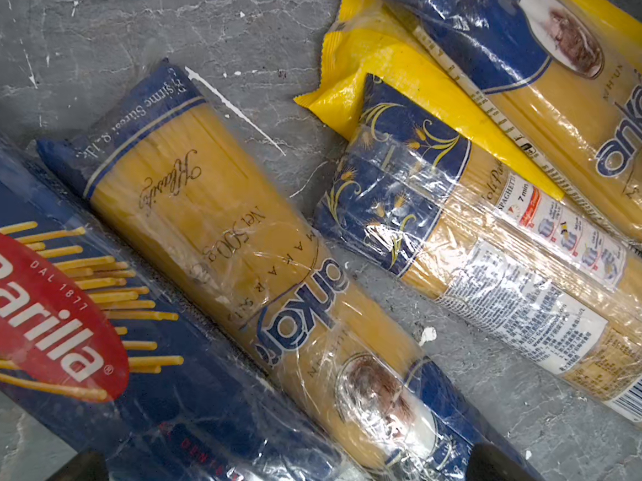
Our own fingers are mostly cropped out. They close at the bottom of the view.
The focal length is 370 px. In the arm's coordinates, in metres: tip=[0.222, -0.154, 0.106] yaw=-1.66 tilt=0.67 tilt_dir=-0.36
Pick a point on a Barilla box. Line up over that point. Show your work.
Barilla box: pixel (19, 302)
Spot straight below the gripper: (258, 426)
Gap right in the image ≈ -0.087 m
Gap up in the image ≈ 0.043 m
Image right, in the arm's axes = (cos(yaw), sin(yaw)) = (cos(-1.66), sin(-1.66)) = (-0.089, -0.996)
Image up, in the arm's axes = (-sin(yaw), cos(yaw)) = (0.996, -0.089)
Move = gap right × image right + gap up × image up = -0.087 × (-0.089, -0.996) + 0.043 × (0.996, -0.089) = (0.051, 0.083) m
Goal = tip + move = (0.222, -0.154) + (0.051, 0.083) = (0.273, -0.071) m
Length of the move = √(0.051² + 0.083²) = 0.097 m
Lined up before moving (within 0.02 m)? 0.097 ≥ 0.02, so no
